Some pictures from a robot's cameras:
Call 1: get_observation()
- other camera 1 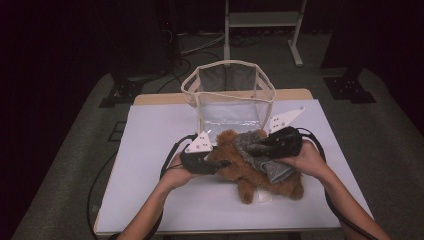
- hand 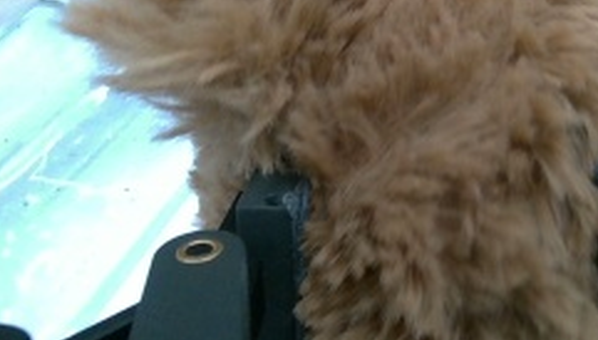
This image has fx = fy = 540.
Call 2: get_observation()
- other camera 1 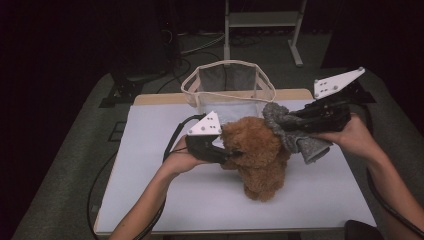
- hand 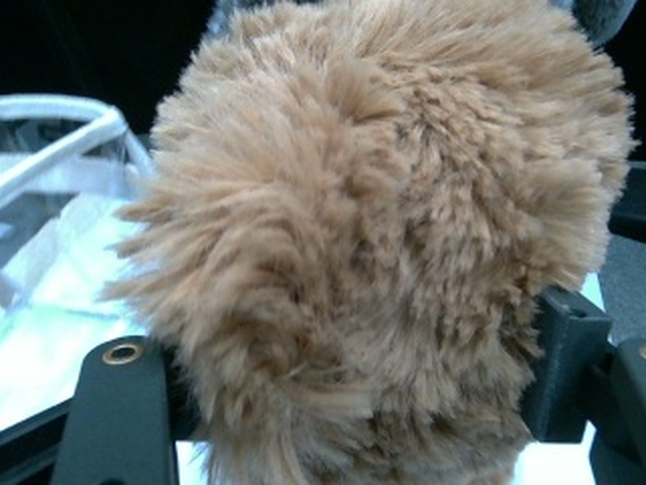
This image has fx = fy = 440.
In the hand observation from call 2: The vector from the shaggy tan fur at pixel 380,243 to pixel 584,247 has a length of 4.1 centimeters.
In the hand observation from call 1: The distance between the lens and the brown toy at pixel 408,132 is 7.7 centimeters.
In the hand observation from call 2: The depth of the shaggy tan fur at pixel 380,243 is 7.3 centimeters.
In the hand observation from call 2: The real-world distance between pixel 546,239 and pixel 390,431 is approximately 4.4 centimeters.
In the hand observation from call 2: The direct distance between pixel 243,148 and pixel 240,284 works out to 2.4 centimeters.
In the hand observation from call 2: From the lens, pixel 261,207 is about 7.2 centimeters away.
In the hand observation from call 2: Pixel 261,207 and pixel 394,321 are 2.9 centimeters apart.
